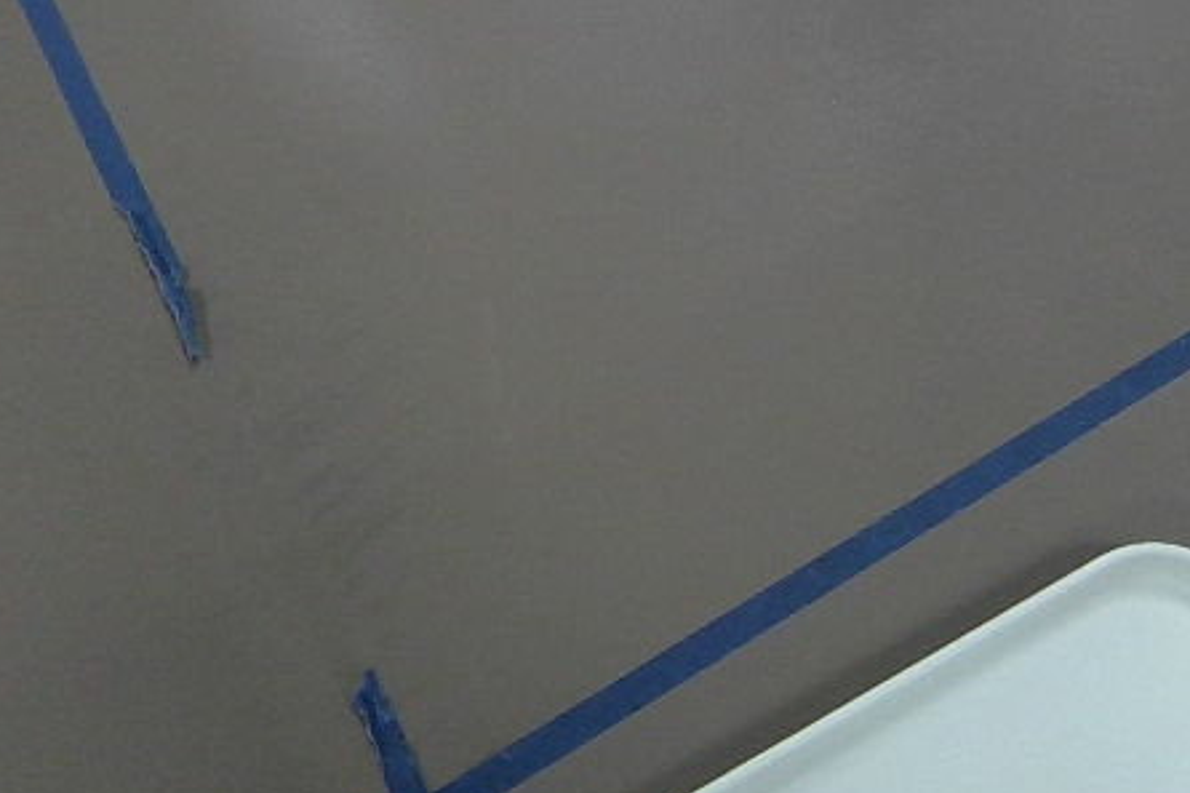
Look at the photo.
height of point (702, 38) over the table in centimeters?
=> 0.0 centimetres
